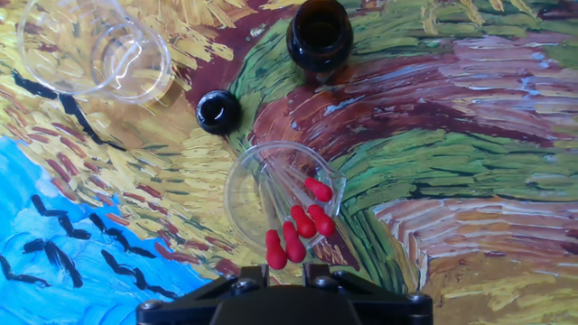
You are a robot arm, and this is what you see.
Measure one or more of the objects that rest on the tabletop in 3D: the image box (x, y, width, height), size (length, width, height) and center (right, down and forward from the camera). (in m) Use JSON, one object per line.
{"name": "black bottle cap", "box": [197, 90, 45, 45], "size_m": [0.041, 0.039, 0.022], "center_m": [-0.067, -0.048, 0.398]}

